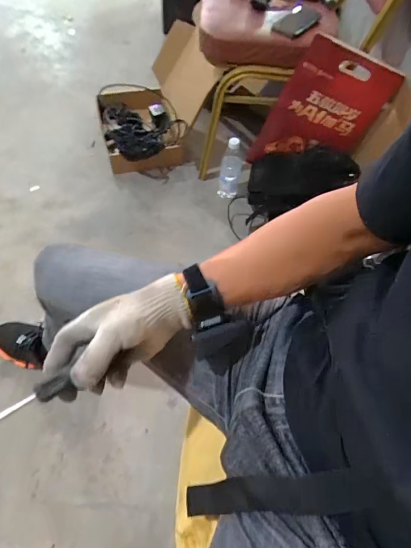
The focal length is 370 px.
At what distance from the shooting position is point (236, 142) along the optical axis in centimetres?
111.2

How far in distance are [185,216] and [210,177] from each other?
0.714 ft

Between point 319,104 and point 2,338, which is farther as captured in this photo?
point 319,104

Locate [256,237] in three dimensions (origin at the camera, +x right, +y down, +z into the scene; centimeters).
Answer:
(5.7, -4.1, 41.3)

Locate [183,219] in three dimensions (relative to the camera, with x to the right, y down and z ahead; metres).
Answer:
(-0.074, -0.184, 1.241)

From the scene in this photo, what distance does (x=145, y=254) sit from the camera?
112.8 cm

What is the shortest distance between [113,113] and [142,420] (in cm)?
108.5

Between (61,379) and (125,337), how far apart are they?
0.085 meters

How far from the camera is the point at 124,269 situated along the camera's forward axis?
1.657 feet

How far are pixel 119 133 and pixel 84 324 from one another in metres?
1.135

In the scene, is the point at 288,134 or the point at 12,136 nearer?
the point at 288,134

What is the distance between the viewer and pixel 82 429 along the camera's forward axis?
84.5 centimetres

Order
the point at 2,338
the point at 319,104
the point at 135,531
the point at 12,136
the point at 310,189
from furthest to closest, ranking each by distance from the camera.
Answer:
the point at 12,136 > the point at 310,189 > the point at 319,104 > the point at 2,338 > the point at 135,531

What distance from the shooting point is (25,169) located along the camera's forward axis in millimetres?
1424

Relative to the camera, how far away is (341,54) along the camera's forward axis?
93.7 centimetres

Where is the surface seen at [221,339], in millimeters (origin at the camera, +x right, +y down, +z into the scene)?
(19, 76, 427)

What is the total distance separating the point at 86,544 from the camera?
0.730m

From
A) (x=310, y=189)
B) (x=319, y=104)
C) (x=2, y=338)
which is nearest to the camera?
(x=2, y=338)

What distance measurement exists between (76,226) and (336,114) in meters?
0.818

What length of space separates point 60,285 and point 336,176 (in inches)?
35.93

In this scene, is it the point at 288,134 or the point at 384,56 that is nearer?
the point at 384,56

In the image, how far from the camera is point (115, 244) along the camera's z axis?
44.59 inches

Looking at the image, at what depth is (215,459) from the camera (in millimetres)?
498
